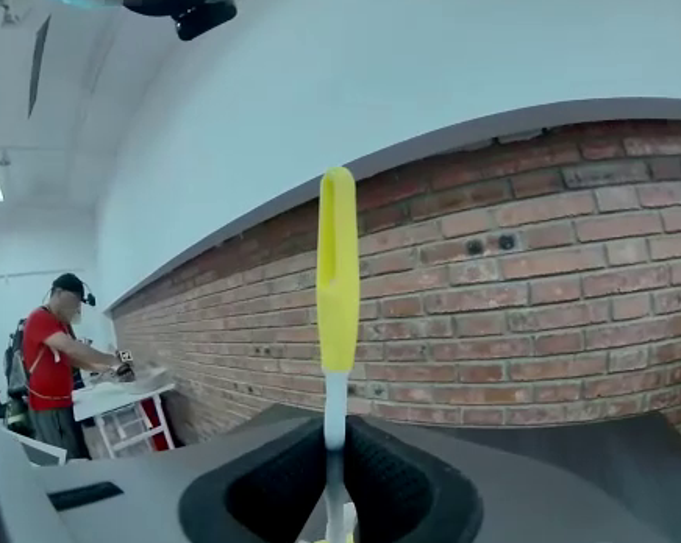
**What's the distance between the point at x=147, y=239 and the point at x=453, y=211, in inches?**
59.5 inches

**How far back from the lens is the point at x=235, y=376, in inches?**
37.0 inches

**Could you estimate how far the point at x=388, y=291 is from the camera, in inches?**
23.6 inches

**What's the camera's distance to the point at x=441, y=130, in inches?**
16.0 inches

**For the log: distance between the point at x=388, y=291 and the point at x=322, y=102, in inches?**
20.0 inches

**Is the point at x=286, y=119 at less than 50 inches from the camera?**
yes

